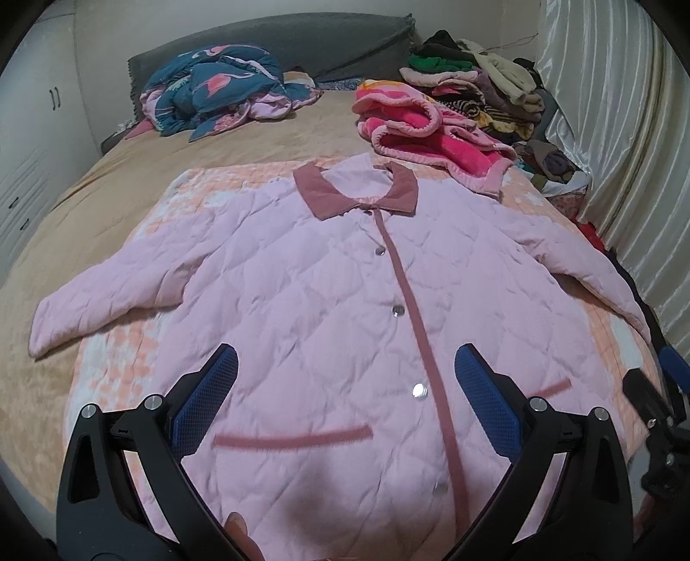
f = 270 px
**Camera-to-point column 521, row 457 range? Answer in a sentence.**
Looking through the camera, point column 521, row 457 is about 4.3 centimetres away.

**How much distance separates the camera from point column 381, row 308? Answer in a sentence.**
The camera's distance to point column 381, row 308 comes out to 29.3 centimetres.

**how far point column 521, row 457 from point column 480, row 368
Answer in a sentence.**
The real-world distance between point column 521, row 457 and point column 480, row 368 is approximately 4.5 centimetres.

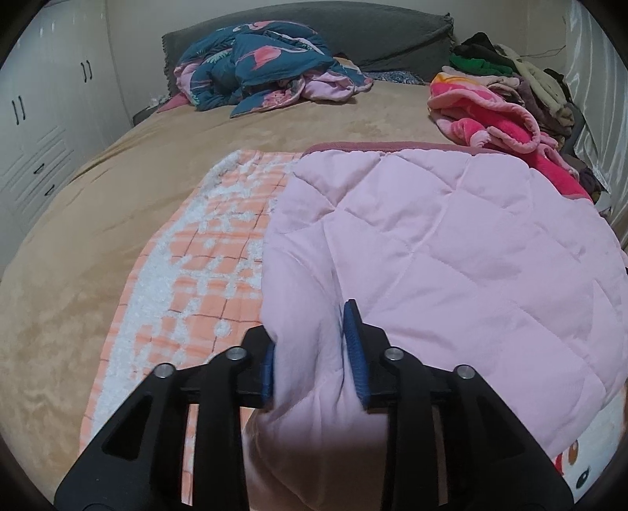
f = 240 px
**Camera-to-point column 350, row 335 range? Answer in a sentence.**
Looking through the camera, point column 350, row 335 is about 9.3 centimetres away.

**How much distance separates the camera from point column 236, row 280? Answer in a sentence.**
The camera's distance to point column 236, row 280 comes out to 23.8 centimetres.

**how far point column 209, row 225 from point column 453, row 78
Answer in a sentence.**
The real-world distance between point column 209, row 225 and point column 453, row 78 is approximately 76.9 centimetres.

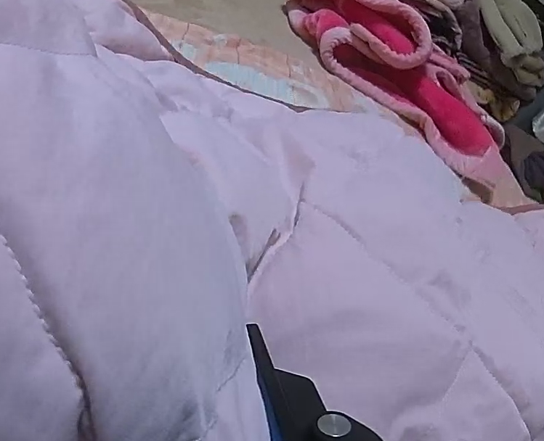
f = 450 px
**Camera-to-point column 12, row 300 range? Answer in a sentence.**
Looking through the camera, point column 12, row 300 is about 5.2 centimetres away.

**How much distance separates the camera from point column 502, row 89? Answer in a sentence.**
The camera's distance to point column 502, row 89 comes out to 169.1 centimetres.

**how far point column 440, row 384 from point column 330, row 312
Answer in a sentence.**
The real-world distance between point column 440, row 384 and point column 330, row 312 is approximately 4.2 centimetres.

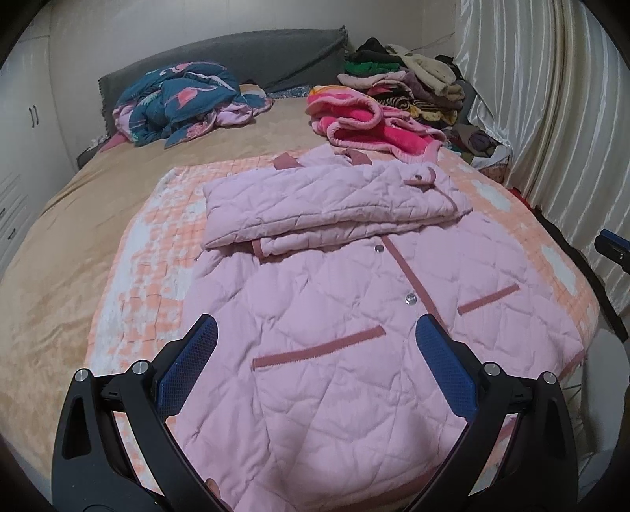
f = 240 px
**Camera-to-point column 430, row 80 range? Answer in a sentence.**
Looking through the camera, point column 430, row 80 is about 125.0 centimetres away.

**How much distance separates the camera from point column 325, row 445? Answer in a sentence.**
The camera's distance to point column 325, row 445 comes out to 16.4 centimetres.

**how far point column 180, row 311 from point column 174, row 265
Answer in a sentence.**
The real-world distance between point column 180, row 311 and point column 174, row 265 is approximately 10.0 centimetres.

